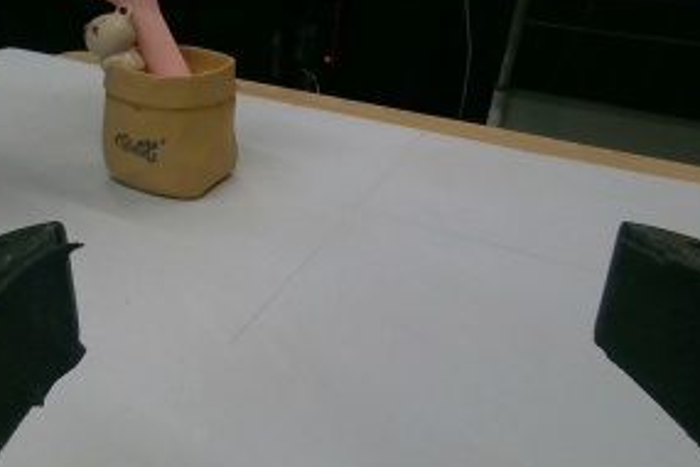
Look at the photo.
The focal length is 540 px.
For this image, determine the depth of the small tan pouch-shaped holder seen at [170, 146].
It's roughly 12.1 in from the lens.
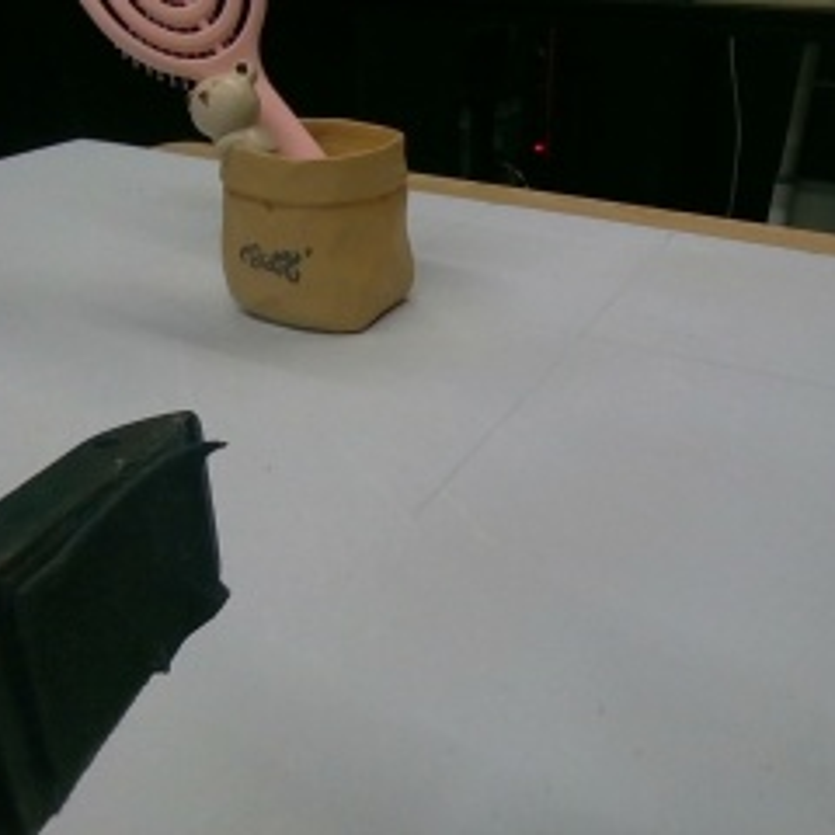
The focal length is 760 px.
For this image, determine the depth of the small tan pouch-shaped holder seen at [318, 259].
It's roughly 12.3 in from the lens.
